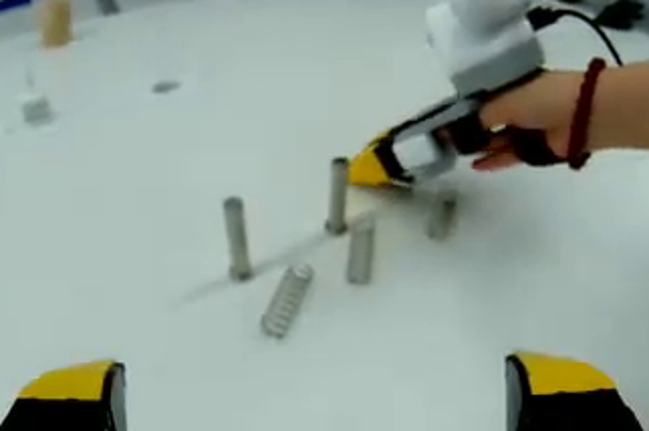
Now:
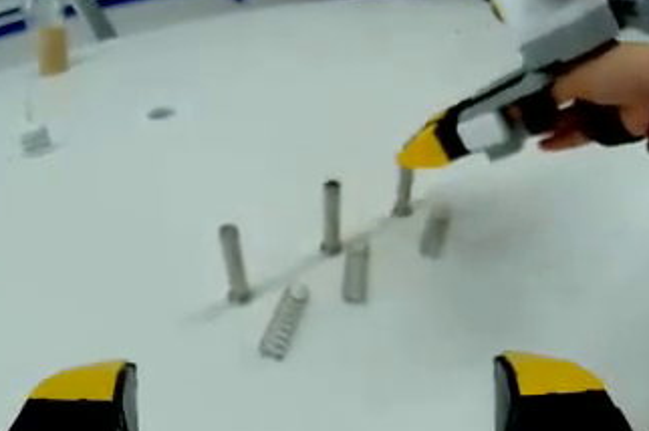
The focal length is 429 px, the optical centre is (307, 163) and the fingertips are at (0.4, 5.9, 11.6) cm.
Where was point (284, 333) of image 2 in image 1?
[286, 312]
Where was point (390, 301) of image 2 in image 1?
[394, 283]
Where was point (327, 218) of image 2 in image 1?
[333, 196]
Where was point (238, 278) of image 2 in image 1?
[241, 255]
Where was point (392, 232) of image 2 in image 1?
[398, 213]
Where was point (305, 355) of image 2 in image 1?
[307, 335]
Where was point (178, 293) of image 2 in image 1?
[176, 270]
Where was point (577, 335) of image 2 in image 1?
[582, 328]
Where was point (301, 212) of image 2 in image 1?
[307, 188]
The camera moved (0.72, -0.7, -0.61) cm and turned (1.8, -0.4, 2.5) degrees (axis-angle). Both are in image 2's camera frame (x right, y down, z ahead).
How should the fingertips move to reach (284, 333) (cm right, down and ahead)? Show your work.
Match in image 1: (286, 312)
Lens distortion: small
Without the rotation = (286, 312) rotated by (-1.8, 0.4, -2.5) degrees = (296, 328)
Parallax in x = 296 − 284 = 12 px
Pixels from centre = 296 − 307 = -11 px
Depth = (focal length × move right − pixels from centre × move ahead) / parallax = (429 × 0.72 − (-11) × (-0.61)) / 12 = (308.88 − 6.71) / 12 = 302.17 / 12 = 25.2 cm
Right of the camera ≈ -1.4 cm
Down from the camera ≈ 10.6 cm
Offset = (right, down, depth) − fingertips = (-1.4, 10.6, 25.2) − (0.4, 5.9, 11.6) = (-1.8, 4.7, 13.6) cm
Would closing now pinch that exact spot? no
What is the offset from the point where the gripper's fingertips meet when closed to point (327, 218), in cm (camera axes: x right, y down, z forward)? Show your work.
Match in image 1: (333, 196)
Lens distortion: small
Without the rotation = (333, 196) rotated by (-1.8, 0.4, -2.5) degrees = (338, 208)
Parallax in x = 338 − 327 = 11 px
Pixels from centre = 338 − 307 = 31 px
Depth = (focal length × move right − pixels from centre × move ahead) / parallax = (429 × 0.72 − 31 × (-0.61)) / 11 = (308.88 − (-18.91)) / 11 = 327.79 / 11 = 29.8 cm
Right of the camera = (x − centre x) × depth / focal length = (327 − 307) × 29.8 / 429 = 1.4 cm
Down from the camera = (y − centre y) × depth / focal length = (218 − 163) × 29.8 / 429 = 3.8 cm
Offset = (right, down, depth) − fingertips = (1.4, 3.8, 29.8) − (0.4, 5.9, 11.6) = (1.0, -2.1, 18.2) cm
Would closing now pinch that exact spot? no
